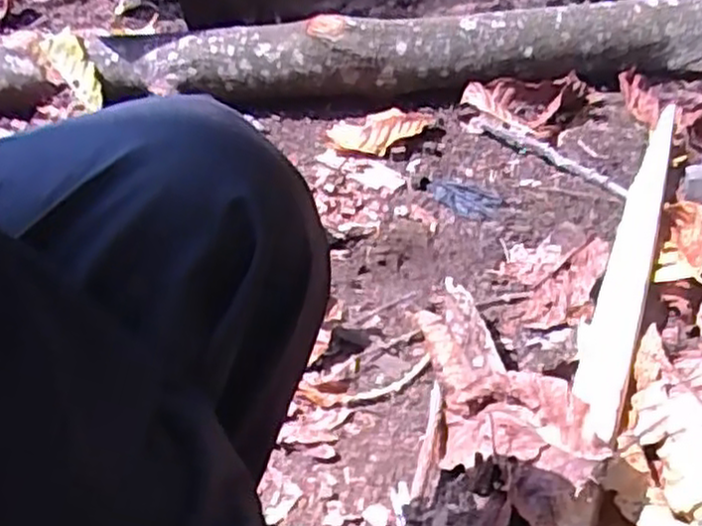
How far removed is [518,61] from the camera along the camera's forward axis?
3.728ft

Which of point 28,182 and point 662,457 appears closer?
point 28,182

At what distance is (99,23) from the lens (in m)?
1.632

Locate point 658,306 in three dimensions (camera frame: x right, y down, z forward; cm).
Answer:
(34.5, 4.8, 81.9)

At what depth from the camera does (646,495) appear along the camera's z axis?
613mm

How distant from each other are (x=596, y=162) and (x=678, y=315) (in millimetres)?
284

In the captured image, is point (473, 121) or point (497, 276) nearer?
point (497, 276)

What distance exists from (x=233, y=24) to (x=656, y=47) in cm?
65.1

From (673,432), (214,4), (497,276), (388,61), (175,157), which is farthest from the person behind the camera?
(214,4)

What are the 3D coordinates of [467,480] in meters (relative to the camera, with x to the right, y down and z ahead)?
(0.096, 0.181, 0.616)

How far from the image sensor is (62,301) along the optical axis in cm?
29.2

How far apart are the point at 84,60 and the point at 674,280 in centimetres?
97.9

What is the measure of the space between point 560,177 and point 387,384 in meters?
0.393

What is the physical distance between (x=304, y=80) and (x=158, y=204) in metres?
0.925

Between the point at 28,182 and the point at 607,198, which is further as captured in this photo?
the point at 607,198

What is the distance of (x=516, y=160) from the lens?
104.6 centimetres

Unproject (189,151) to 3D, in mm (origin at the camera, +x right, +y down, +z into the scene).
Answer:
(-68, -47, 336)

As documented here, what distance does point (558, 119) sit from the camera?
1.118 meters

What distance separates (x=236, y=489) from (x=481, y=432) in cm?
34.6

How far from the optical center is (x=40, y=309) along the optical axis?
11.27 inches

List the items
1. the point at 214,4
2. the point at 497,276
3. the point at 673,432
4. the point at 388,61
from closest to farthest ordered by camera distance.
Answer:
the point at 673,432 → the point at 497,276 → the point at 388,61 → the point at 214,4

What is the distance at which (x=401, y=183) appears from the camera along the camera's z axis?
105.9cm

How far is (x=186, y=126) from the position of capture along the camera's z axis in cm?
34.6
